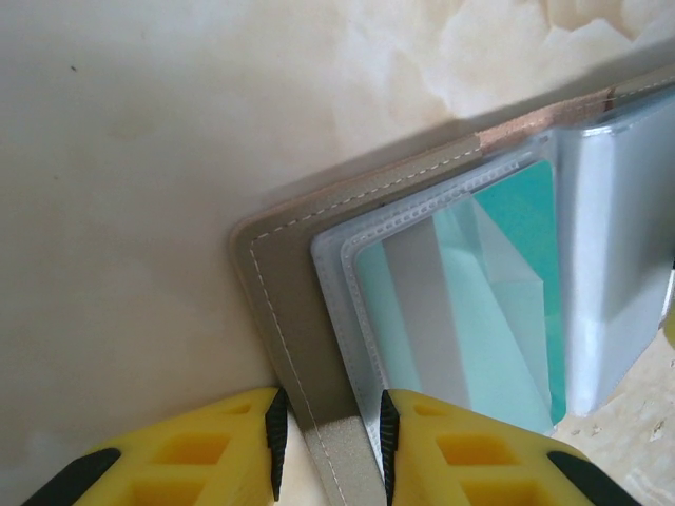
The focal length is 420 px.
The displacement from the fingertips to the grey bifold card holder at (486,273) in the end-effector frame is four centimetres to the right, three centimetres up and two centimetres forward.
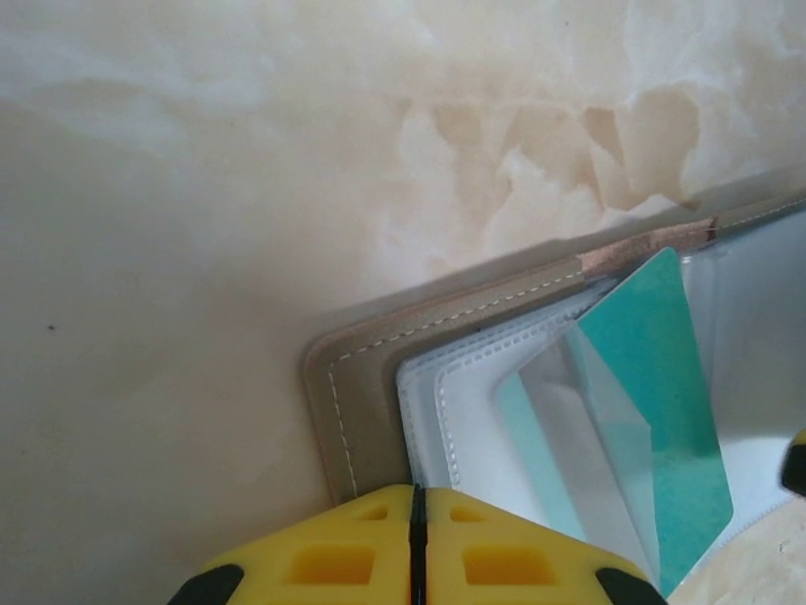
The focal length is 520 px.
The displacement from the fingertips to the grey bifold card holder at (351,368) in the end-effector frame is one centimetre to the left, three centimetres up and zero centimetres forward.
